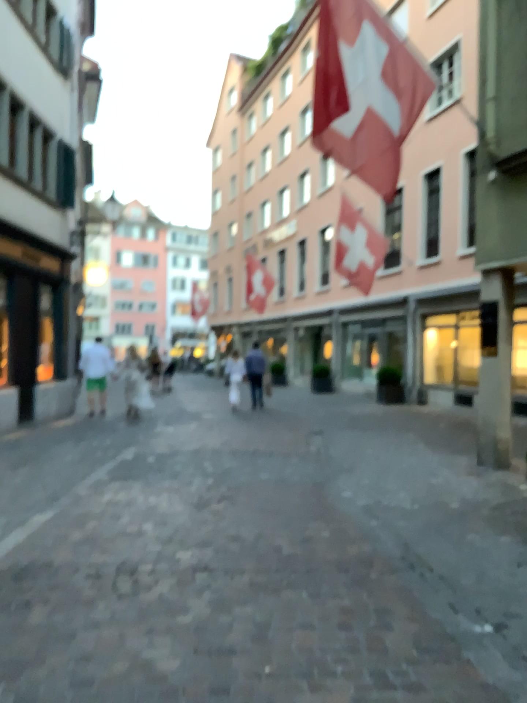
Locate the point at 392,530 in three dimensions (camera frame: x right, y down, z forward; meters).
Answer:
(0.99, 1.42, 4.55)

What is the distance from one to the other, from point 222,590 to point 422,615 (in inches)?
42.2

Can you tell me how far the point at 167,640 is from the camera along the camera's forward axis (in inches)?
107

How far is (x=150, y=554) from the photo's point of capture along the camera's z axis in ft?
12.5

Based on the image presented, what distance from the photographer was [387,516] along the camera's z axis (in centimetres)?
488

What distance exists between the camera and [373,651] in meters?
2.69

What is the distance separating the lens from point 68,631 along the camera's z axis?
2.79m

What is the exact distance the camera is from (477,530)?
4.58 m

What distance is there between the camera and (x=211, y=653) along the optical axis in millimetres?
2588

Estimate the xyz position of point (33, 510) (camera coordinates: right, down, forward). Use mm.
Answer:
(-1826, 1328, 4734)

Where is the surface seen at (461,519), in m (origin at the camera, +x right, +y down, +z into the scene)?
(1.62, 1.42, 4.84)

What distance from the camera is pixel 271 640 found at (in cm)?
273

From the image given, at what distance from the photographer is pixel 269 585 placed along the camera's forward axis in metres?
3.38

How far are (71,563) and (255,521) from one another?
4.79 feet
